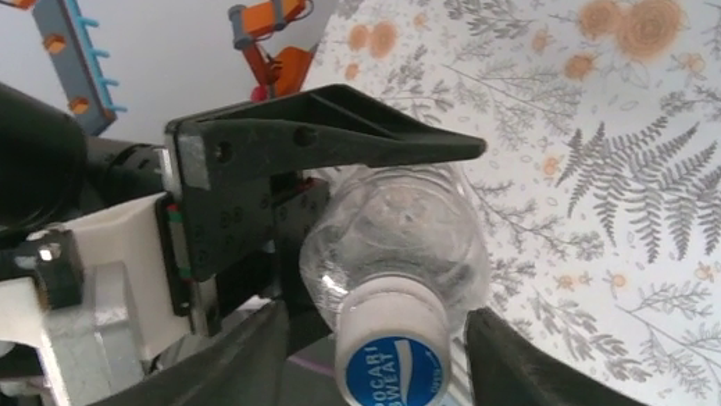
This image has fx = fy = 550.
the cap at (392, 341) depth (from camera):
15cm.
